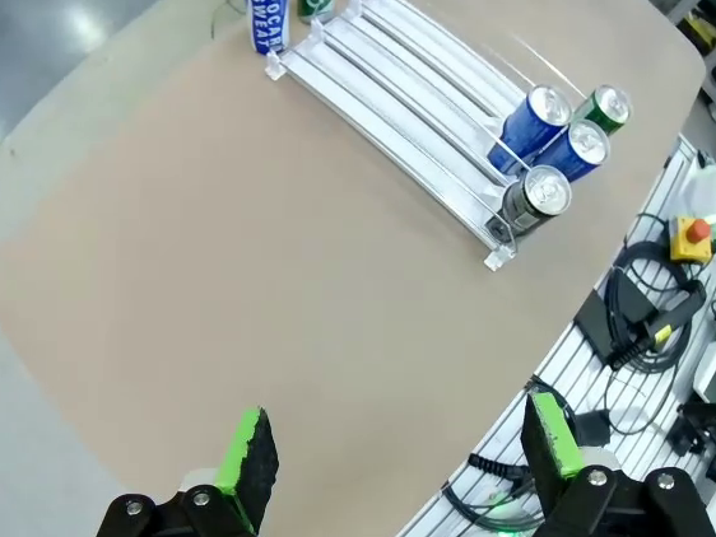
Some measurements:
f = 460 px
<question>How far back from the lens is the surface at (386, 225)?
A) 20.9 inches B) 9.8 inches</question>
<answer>A) 20.9 inches</answer>
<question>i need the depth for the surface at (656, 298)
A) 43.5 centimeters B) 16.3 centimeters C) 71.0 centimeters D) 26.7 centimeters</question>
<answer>C) 71.0 centimeters</answer>
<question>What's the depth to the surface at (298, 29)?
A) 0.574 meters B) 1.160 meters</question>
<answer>A) 0.574 meters</answer>
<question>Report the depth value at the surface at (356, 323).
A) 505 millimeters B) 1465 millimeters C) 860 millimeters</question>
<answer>A) 505 millimeters</answer>
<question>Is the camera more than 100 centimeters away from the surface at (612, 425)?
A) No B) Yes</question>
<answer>A) No</answer>
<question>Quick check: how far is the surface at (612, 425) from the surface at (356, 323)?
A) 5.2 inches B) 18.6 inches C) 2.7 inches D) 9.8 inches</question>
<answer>B) 18.6 inches</answer>
